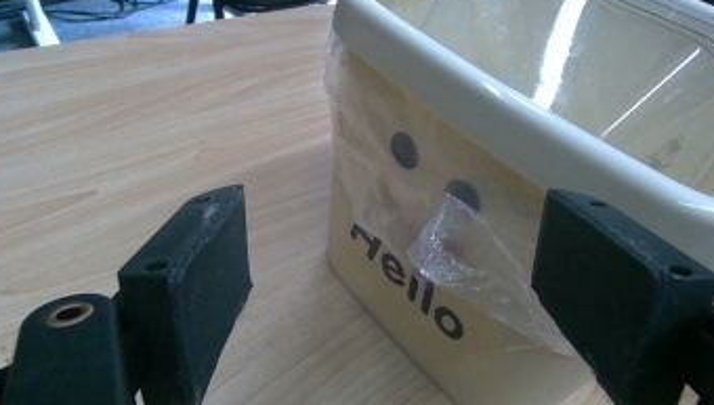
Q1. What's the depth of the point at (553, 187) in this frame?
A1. 11.8 cm

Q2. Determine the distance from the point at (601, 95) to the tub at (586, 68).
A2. 1.7 cm

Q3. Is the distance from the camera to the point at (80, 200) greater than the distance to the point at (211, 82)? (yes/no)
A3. no

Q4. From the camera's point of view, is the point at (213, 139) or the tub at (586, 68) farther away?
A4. the point at (213, 139)

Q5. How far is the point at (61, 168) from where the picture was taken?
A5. 27.9 cm

